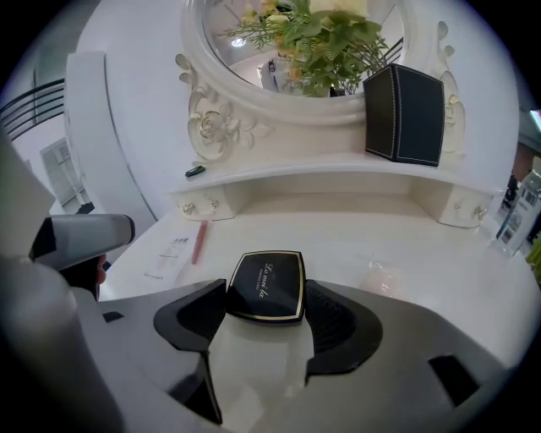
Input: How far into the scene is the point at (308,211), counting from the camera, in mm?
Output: approximately 223 mm
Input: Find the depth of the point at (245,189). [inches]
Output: approximately 10.9 in
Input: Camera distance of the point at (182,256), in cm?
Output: approximately 18.4 cm
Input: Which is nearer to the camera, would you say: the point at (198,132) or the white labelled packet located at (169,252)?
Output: the white labelled packet located at (169,252)
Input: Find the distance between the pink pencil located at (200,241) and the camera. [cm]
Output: approximately 20.7 cm
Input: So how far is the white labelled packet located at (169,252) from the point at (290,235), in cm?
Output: approximately 21.9 cm
